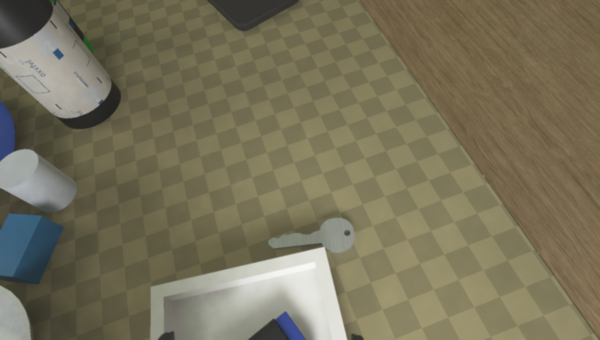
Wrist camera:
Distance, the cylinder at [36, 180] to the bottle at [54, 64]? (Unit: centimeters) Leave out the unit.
8
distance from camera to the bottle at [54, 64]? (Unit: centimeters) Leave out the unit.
24
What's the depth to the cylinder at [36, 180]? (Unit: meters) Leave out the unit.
0.23
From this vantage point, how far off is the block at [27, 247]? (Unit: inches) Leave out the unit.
9
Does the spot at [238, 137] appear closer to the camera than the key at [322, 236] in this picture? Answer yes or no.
no
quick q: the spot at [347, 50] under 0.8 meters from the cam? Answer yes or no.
yes
